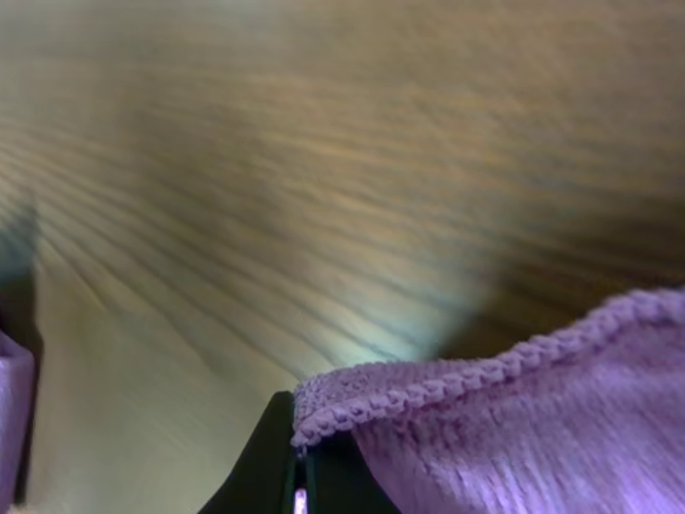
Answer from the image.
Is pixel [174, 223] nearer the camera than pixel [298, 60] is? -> no
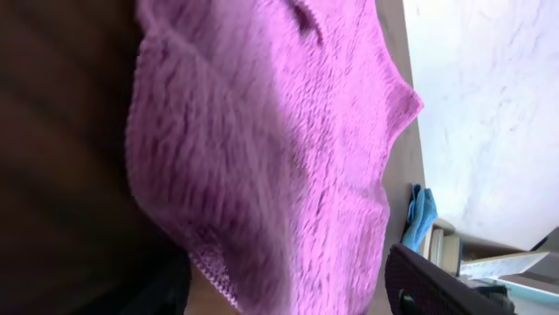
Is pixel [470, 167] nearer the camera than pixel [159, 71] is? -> no
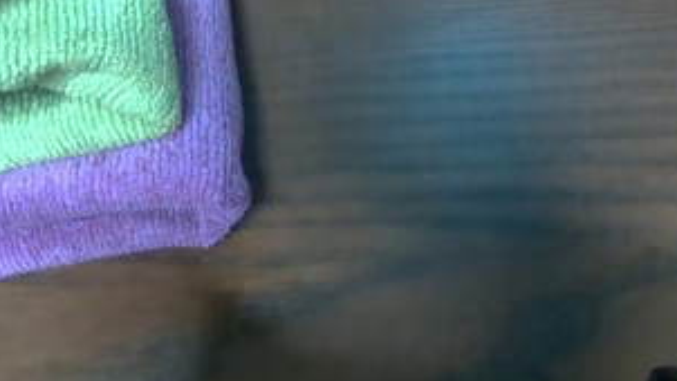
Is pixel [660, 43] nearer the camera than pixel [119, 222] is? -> no
